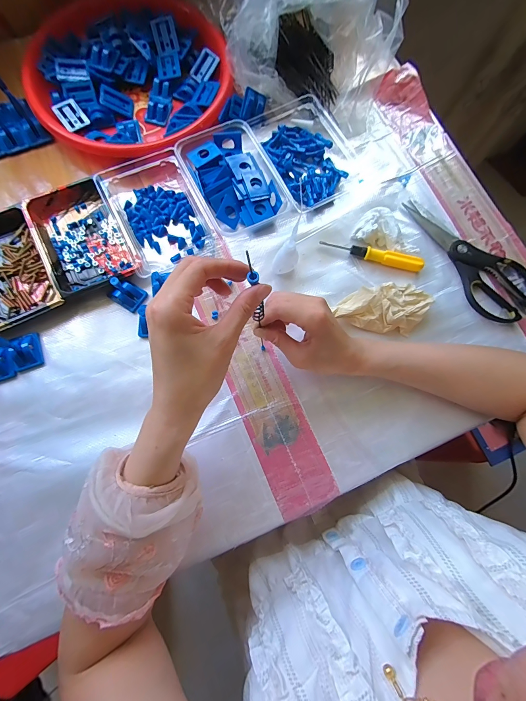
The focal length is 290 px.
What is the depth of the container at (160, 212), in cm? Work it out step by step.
Opposite edges: (122, 164), (170, 271)
Real size across the line of sight ≈ 16.2 cm
Size in pixels = √((170 − 122)² + (271 − 164)²) = 117 px
Depth = focal length × real size ÷ size in pixels = 290 × 16.2 ÷ 117 = 40.2 cm
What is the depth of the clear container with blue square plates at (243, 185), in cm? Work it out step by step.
Opposite edges: (205, 131), (259, 231)
Real size across the line of sight ≈ 16.2 cm
Size in pixels = √((259 − 205)² + (231 − 131)²) = 114 px
Depth = focal length × real size ÷ size in pixels = 290 × 16.2 ÷ 114 = 41.2 cm
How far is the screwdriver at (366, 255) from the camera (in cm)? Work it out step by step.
Opposite edges: (319, 242), (424, 266)
Real size across the line of sight ≈ 15.0 cm
Size in pixels = √((424 − 319)² + (266 − 242)²) = 108 px
Depth = focal length × real size ÷ size in pixels = 290 × 15.0 ÷ 108 = 40.3 cm
